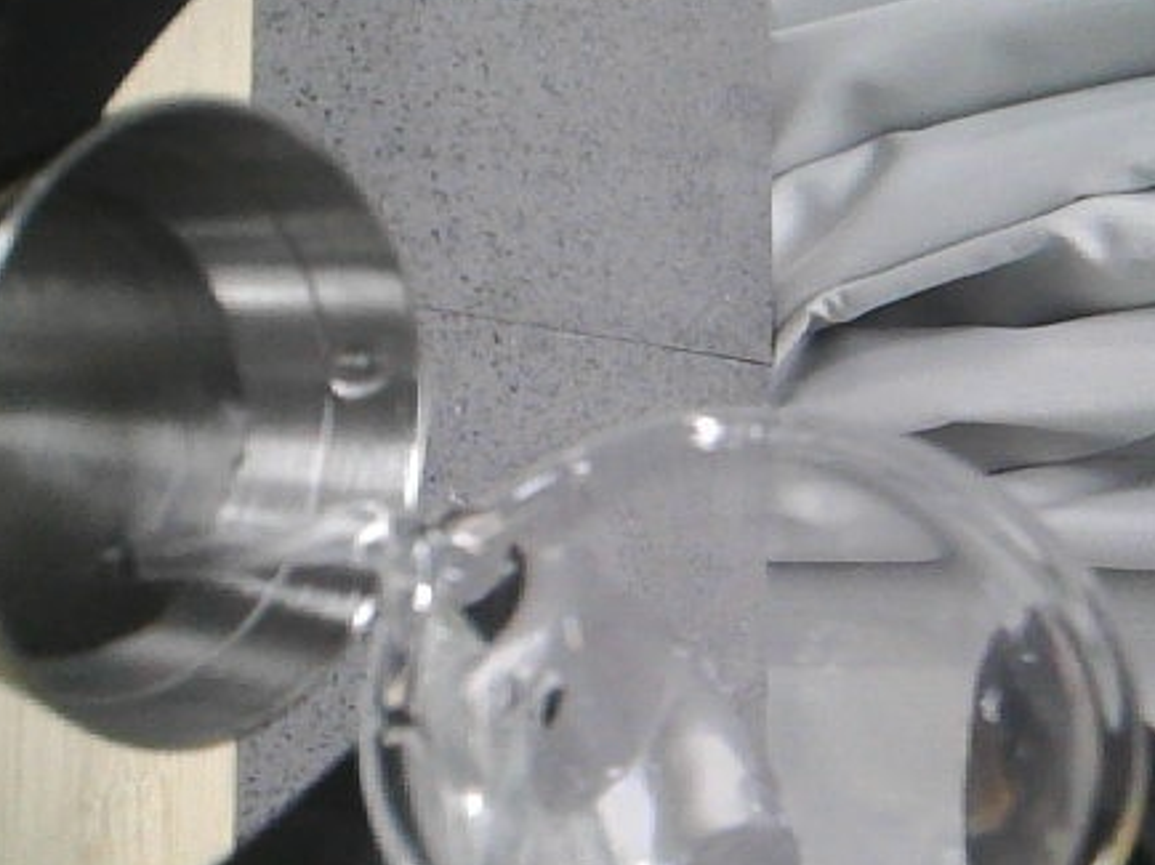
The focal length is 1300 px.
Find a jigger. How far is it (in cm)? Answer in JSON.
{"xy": [161, 347], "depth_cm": 10.6}
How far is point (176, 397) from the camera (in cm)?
10.7
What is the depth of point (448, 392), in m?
0.355
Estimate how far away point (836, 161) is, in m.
0.578
